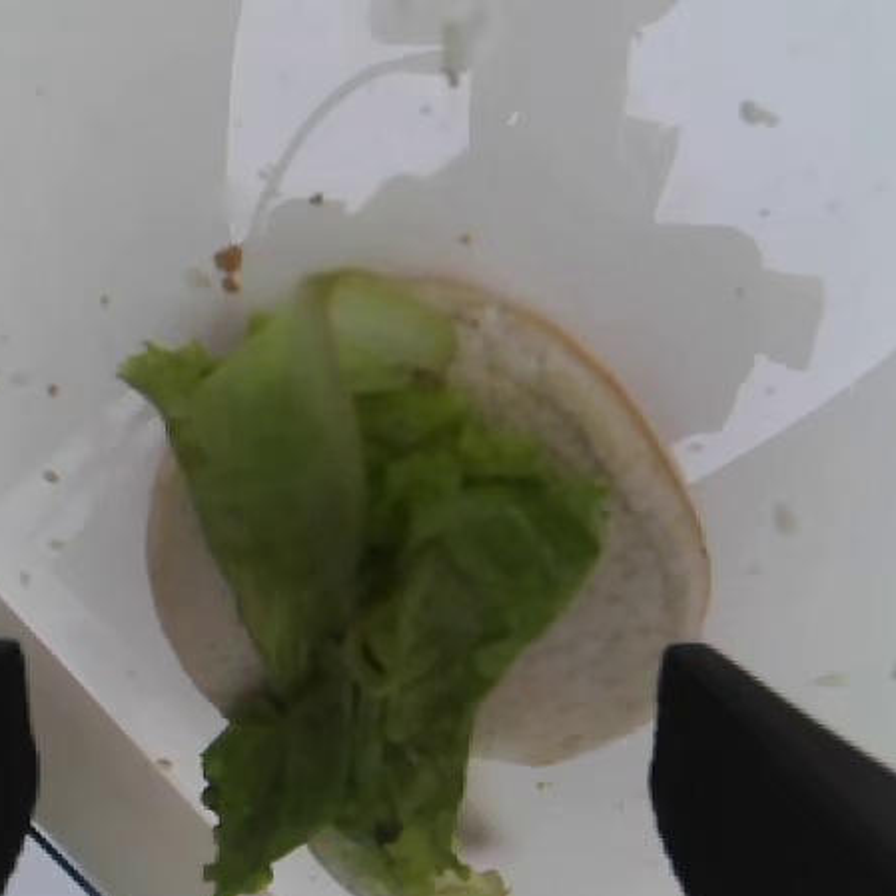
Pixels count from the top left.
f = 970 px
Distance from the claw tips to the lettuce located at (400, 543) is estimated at 2.4 cm.
